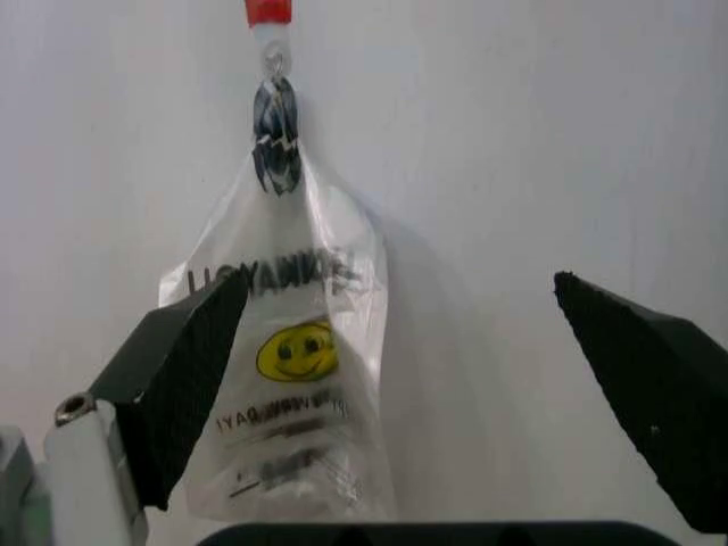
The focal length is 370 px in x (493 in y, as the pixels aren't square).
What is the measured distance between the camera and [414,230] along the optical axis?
1.476 ft

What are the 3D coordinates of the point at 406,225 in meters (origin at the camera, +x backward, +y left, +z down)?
(-0.451, -0.056, -0.047)

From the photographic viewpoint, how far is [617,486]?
17.45 inches

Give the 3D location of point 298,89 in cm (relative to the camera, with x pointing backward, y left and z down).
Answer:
(-45.5, 7.7, -17.4)

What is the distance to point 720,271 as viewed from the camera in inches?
15.58

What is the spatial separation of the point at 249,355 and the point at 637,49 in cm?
51.5

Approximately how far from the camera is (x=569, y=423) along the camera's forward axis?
44.4 centimetres

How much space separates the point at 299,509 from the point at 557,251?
419 millimetres

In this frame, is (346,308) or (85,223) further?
(85,223)

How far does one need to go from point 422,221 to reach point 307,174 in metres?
0.144

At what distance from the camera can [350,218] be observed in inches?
16.07

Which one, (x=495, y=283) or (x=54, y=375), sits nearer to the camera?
(x=495, y=283)

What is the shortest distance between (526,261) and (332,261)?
0.739 ft

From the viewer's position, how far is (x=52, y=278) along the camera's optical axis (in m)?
0.557

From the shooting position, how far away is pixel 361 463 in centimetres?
49.2

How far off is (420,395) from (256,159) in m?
0.298

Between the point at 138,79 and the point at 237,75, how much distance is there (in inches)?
5.69

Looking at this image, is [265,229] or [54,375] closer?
[265,229]

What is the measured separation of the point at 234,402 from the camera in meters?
0.494

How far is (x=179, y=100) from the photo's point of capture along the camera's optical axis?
19.11 inches

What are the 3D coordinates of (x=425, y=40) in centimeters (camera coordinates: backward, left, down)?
(-42.1, -7.5, -20.3)
